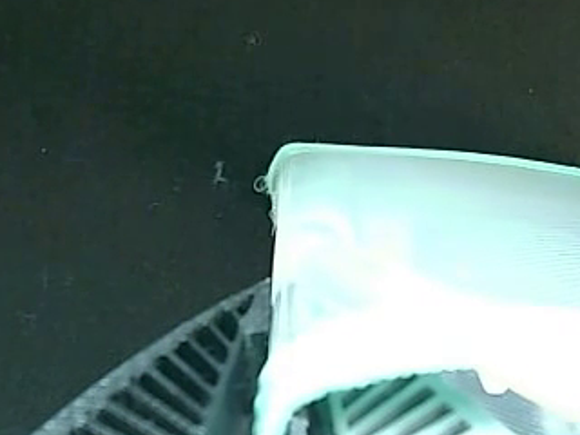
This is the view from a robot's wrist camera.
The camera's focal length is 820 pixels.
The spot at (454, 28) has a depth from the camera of 24.6 centimetres.
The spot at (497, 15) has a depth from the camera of 24.5 centimetres.
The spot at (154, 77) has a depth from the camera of 24.9 centimetres.
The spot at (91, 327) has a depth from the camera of 25.2 centimetres.
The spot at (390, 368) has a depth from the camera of 10.7 centimetres.
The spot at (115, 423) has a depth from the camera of 10.3 centimetres.
